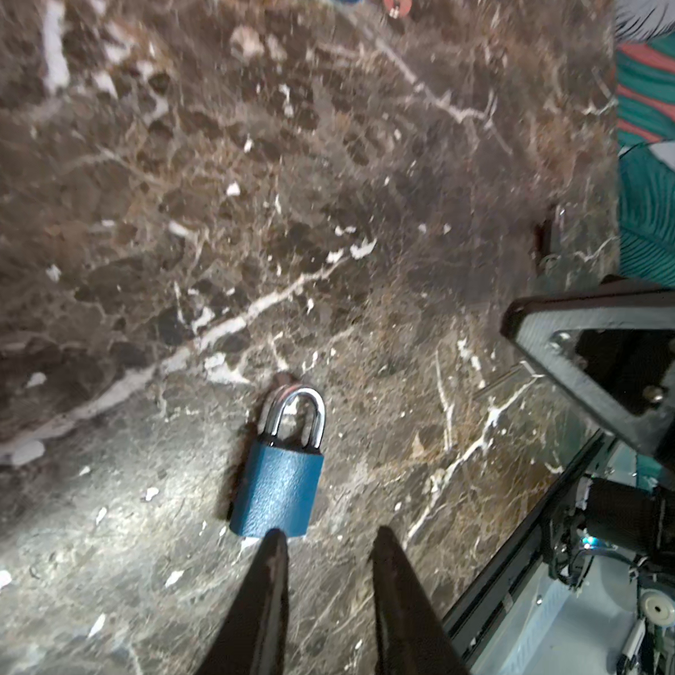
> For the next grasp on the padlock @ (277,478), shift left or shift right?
left
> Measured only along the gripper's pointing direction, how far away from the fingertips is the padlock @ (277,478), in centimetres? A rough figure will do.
6 centimetres
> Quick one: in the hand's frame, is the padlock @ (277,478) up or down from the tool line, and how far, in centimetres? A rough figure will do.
down by 4 centimetres
